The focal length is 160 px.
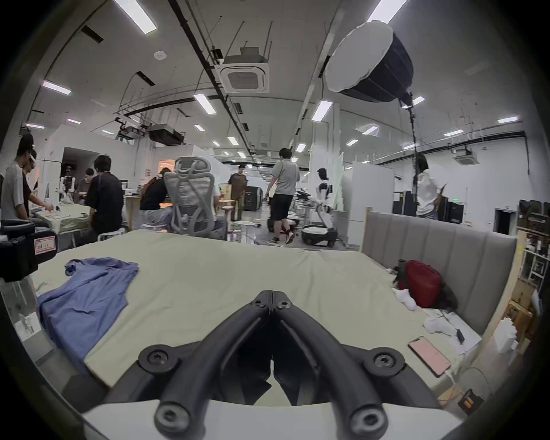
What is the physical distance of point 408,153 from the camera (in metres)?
5.427

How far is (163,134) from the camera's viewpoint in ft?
16.322

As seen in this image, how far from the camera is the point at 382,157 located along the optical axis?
6.551 metres

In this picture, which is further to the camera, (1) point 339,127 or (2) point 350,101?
(1) point 339,127

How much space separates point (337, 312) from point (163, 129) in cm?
729.1

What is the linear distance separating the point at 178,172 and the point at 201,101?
3730 mm

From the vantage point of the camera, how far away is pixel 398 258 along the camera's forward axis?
75.0 centimetres

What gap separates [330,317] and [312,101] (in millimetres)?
6867

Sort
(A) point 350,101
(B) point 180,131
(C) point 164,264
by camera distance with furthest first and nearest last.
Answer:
1. (B) point 180,131
2. (A) point 350,101
3. (C) point 164,264

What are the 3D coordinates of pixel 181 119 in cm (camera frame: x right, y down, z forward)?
(-423.9, -460.9, 570.1)

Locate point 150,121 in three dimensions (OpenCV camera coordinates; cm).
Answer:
(-538.9, -429.2, 480.5)

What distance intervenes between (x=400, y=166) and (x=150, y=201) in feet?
29.445

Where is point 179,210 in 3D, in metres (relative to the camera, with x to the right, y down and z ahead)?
(-0.882, -0.089, 1.337)

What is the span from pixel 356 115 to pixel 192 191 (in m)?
7.413

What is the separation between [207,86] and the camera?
3465 mm

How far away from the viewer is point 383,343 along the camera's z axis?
1.010 ft

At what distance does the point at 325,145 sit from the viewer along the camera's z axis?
18.482 feet

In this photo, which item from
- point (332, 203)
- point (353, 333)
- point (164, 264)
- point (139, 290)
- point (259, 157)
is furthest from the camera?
point (259, 157)

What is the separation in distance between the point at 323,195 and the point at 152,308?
9.829 feet

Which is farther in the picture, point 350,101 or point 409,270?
point 350,101

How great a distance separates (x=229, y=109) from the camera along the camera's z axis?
450.8 cm

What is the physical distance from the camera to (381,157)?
6.634 m

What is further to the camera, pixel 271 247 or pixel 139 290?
pixel 271 247
